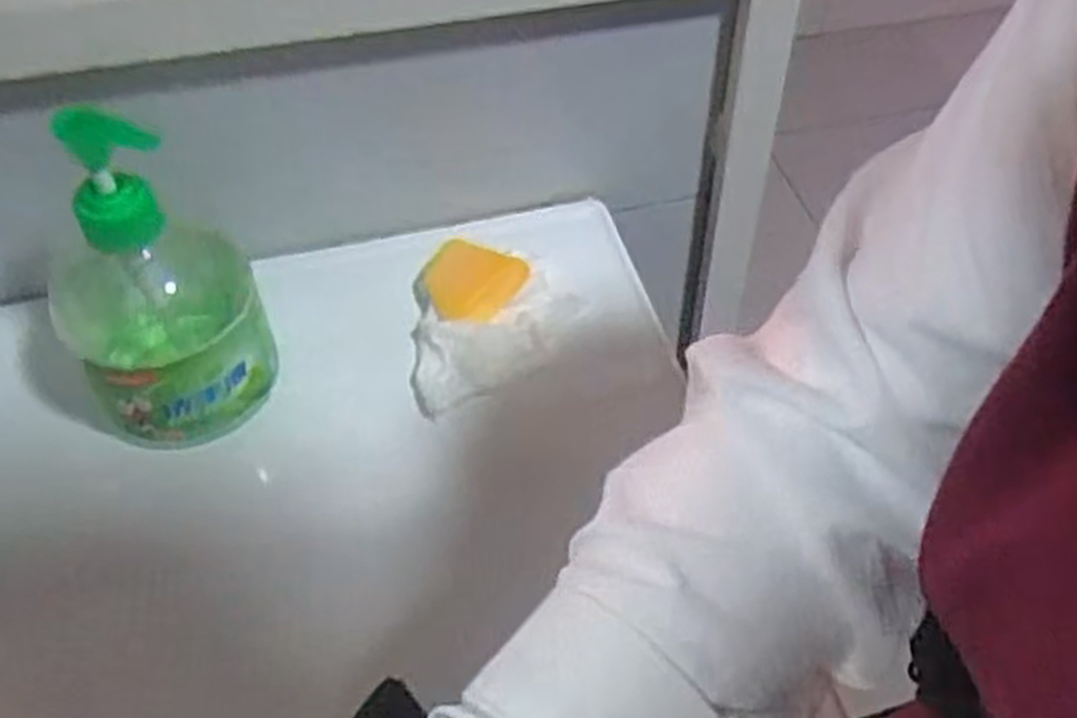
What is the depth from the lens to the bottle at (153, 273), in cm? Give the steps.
Edge pixels: (52, 116), (233, 429)
Actual size parallel to the image plane: about 16.3 cm
Apparent size = sqrt((233 - 52)^2 + (429 - 116)^2) = 362 px
Focal length: about 1010 px
Distance = focal length * actual size / apparent size = 1010 * 16.3 / 362 = 45.5 cm
